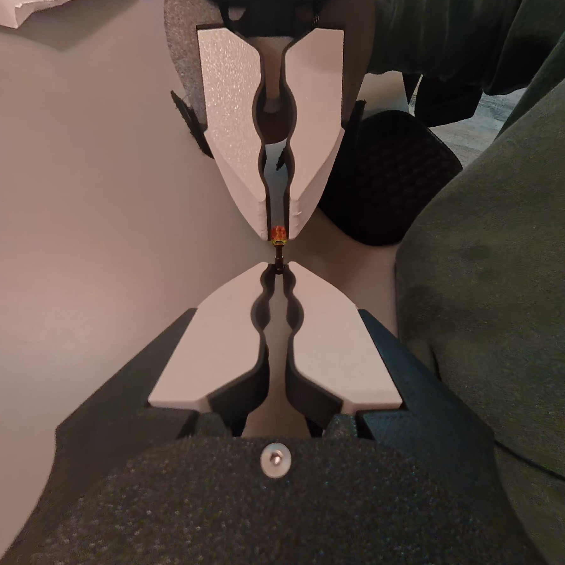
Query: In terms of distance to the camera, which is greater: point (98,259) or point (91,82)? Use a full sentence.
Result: In terms of distance to the camera, between point (98,259) and point (91,82) the larger belongs to point (91,82).
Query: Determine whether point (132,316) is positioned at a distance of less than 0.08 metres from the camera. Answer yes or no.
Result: No
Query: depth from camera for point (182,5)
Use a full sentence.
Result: In camera coordinates, point (182,5) has a depth of 0.110 metres.
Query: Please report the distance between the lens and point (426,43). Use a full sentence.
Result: Seen from the camera, point (426,43) lies at a depth of 0.220 metres.
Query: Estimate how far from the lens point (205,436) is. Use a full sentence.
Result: Seen from the camera, point (205,436) lies at a depth of 0.055 metres.
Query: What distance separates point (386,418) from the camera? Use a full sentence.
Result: Point (386,418) is at a depth of 0.061 metres.
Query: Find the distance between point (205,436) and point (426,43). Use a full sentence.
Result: The real-world distance between point (205,436) and point (426,43) is approximately 0.320 metres.
